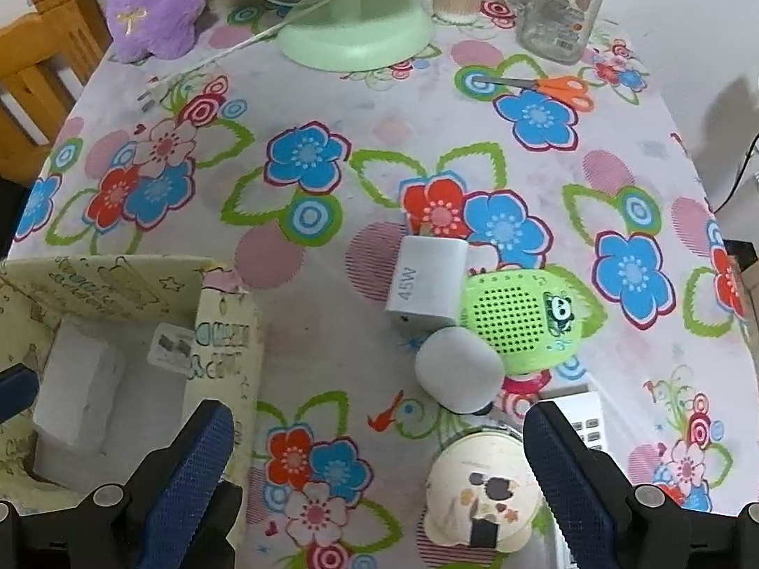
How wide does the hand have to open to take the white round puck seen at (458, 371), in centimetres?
5.6

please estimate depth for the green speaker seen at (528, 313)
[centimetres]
28.5

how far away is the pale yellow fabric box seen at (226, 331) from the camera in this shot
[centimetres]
21.1

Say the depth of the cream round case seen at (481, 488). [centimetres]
24.1

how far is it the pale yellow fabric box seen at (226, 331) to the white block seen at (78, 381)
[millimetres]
132

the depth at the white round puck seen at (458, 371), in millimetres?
253

